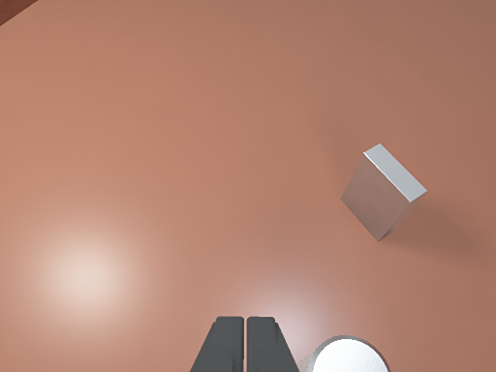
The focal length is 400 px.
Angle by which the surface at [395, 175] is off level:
1°
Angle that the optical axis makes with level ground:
60°
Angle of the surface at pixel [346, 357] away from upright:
90°
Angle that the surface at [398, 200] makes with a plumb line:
0°
